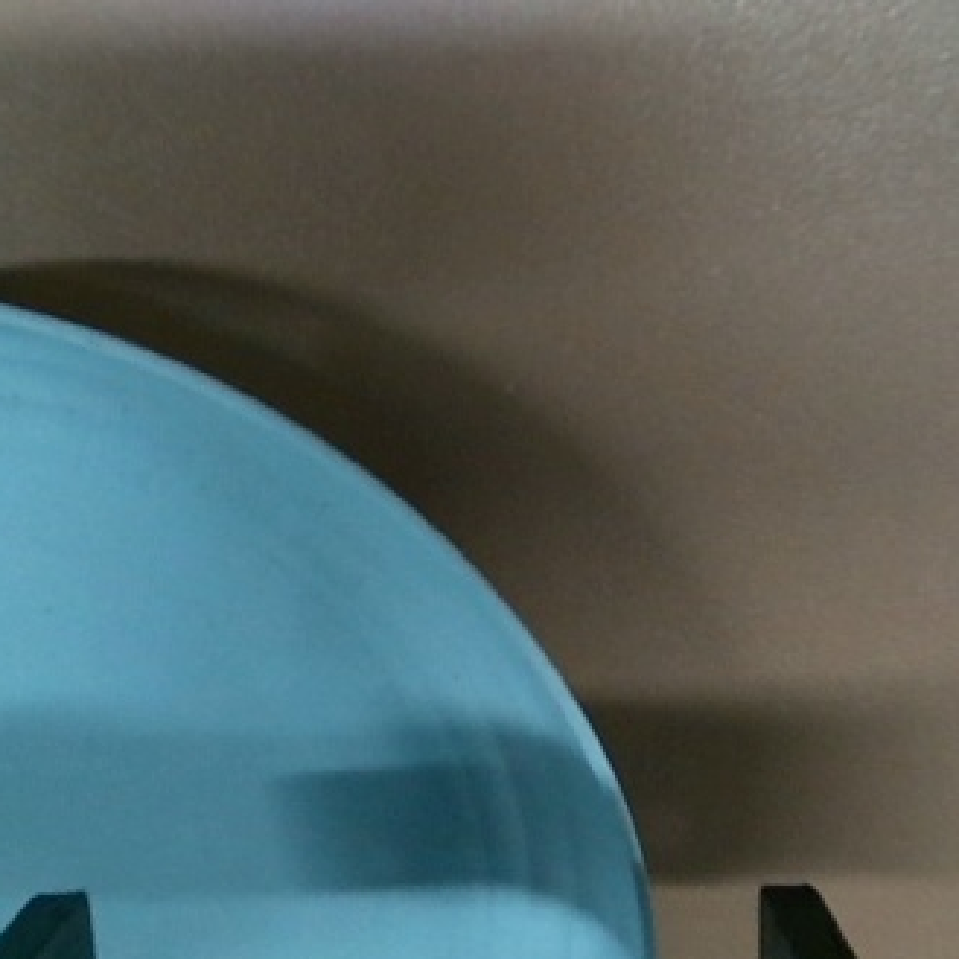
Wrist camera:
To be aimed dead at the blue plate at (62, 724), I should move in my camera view up.
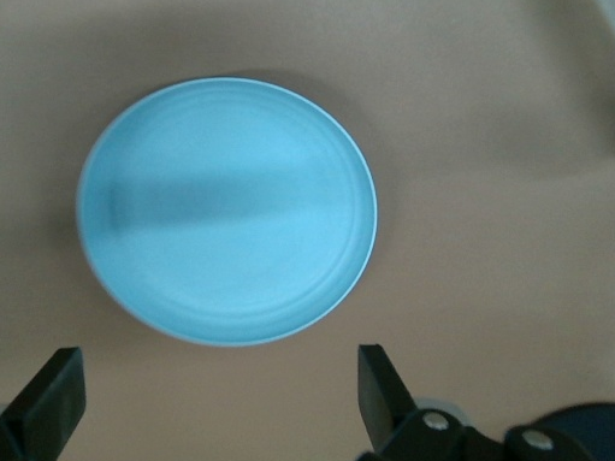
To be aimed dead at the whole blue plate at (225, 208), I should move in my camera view up.
